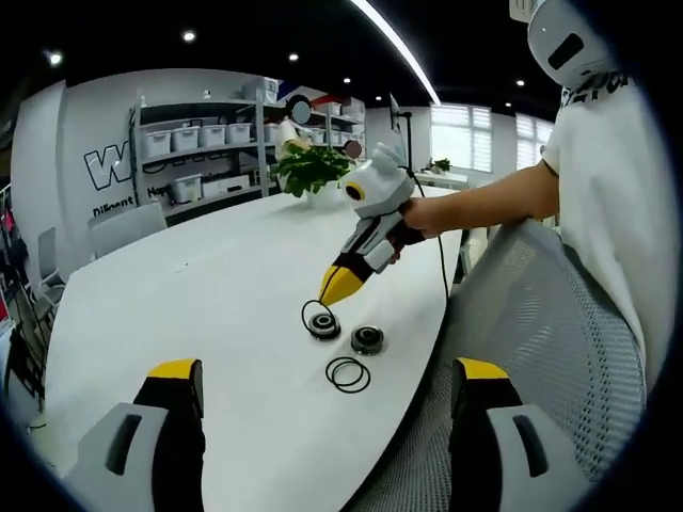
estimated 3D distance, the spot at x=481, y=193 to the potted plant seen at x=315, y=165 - 0.734 metres
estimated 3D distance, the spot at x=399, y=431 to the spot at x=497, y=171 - 5.837 metres
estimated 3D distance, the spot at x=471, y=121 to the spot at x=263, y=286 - 5.931 metres
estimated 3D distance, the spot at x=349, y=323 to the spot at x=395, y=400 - 0.139 metres
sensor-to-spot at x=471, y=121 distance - 3.945 metres
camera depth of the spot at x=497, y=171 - 4.040 metres
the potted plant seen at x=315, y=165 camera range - 0.870 metres
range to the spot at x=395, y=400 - 0.202 metres
